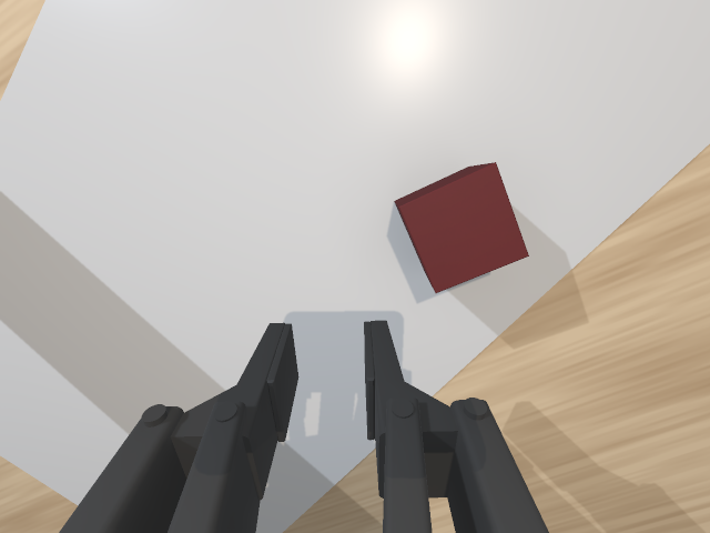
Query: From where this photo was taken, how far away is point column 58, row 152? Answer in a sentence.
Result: The camera sees point column 58, row 152 at a depth of 6.0 inches.
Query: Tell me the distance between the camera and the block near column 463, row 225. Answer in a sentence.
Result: The distance from the camera to the block near column 463, row 225 is 4.5 inches.
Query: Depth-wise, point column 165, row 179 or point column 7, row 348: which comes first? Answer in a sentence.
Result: Depth-wise, of point column 165, row 179 and point column 7, row 348, the nearer is point column 165, row 179.
